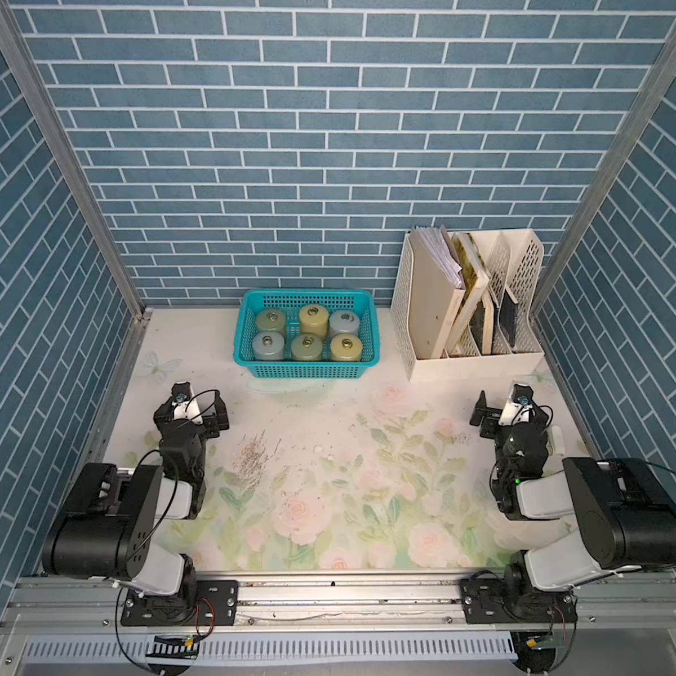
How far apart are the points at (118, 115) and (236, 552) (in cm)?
91.9
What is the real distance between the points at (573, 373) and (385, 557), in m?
0.703
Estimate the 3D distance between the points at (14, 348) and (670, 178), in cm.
127.4
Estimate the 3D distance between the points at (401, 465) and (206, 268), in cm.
74.1
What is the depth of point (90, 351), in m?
1.029
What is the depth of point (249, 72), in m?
0.797
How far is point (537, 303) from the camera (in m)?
1.239
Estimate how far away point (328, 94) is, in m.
0.829
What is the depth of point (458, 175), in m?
0.959
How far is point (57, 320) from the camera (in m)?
0.901
